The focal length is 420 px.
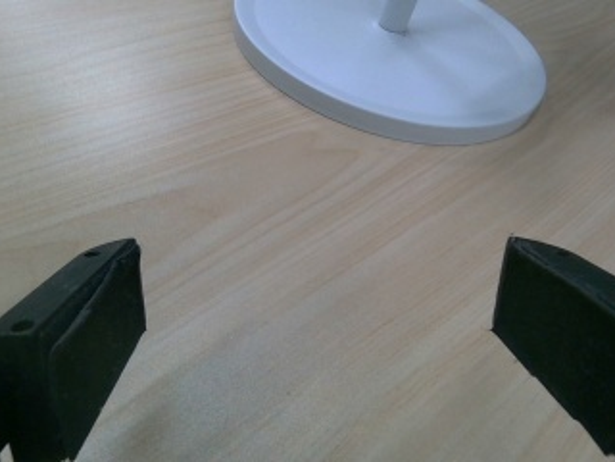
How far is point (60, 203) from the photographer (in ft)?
0.519

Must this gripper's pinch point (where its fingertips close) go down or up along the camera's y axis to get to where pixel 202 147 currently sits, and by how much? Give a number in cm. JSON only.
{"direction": "up", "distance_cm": 4.7}

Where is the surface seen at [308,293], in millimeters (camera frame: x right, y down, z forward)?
(0, 24, 158)

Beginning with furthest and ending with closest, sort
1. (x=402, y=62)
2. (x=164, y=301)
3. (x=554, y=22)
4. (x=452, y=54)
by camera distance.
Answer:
(x=554, y=22) > (x=452, y=54) > (x=402, y=62) > (x=164, y=301)

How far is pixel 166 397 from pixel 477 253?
0.460 ft

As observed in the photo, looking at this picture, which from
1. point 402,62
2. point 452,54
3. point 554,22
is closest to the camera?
point 402,62

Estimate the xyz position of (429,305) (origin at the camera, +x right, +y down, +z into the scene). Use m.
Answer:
(0.047, 0.029, 0.166)

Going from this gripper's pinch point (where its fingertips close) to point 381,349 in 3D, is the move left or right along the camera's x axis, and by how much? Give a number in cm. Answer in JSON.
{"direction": "right", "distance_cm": 2.4}

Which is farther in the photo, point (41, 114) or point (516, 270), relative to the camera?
point (41, 114)

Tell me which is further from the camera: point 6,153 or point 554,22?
point 554,22

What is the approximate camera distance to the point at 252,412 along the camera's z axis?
0.128 meters

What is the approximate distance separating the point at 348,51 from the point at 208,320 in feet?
0.600

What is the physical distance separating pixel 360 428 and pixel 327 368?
0.021 metres

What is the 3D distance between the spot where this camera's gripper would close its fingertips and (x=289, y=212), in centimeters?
6.8

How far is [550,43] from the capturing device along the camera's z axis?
13.47 inches

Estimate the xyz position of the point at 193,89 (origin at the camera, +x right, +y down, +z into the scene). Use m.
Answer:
(-0.061, -0.075, 0.217)

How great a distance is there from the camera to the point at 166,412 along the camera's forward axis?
12.3 cm

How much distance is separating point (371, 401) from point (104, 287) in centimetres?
9.8

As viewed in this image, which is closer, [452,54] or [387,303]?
[387,303]

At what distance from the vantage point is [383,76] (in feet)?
0.787

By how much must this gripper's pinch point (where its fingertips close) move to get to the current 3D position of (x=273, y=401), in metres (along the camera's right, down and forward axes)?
(-0.012, 0.046, 0.018)

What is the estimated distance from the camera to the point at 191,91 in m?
0.215

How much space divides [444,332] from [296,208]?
0.252ft

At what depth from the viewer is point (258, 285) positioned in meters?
0.155

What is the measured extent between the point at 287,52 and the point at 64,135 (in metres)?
0.125

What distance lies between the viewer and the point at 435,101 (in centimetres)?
23.5

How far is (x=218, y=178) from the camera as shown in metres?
0.183
